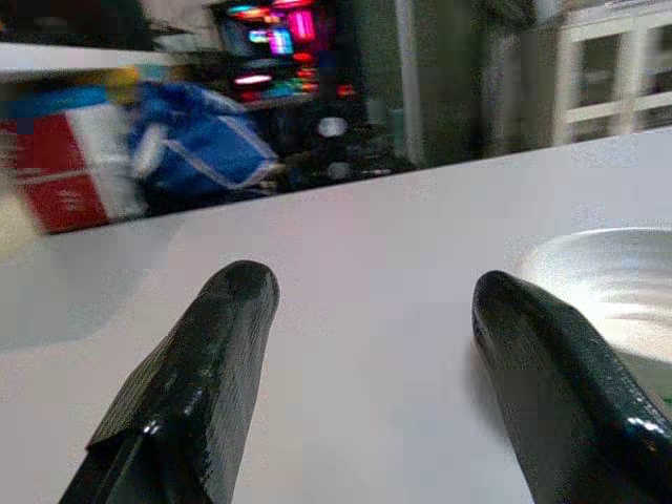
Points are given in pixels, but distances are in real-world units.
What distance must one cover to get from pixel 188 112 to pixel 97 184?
22.0cm

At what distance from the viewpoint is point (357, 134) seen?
1.003 meters

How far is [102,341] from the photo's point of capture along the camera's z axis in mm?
382

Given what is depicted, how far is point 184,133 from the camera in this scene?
831 millimetres

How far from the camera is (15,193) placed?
779 mm

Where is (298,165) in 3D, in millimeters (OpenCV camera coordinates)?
(-97, -201, 988)

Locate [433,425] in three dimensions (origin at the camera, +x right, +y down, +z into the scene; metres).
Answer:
(0.051, 0.096, 0.236)

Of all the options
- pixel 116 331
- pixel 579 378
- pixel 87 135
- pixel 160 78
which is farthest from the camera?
pixel 160 78

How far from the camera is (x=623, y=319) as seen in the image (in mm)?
255

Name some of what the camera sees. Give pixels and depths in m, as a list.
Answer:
- bowl (605, 274): 0.267 m

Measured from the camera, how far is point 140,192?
0.838m

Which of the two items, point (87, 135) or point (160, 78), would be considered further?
point (160, 78)

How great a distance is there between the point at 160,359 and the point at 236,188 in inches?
32.18

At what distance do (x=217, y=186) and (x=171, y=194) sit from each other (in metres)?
0.094

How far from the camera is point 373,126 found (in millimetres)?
1014

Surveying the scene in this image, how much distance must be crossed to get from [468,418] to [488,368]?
0.158 m

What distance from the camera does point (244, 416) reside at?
8.0cm

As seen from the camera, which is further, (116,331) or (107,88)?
(107,88)
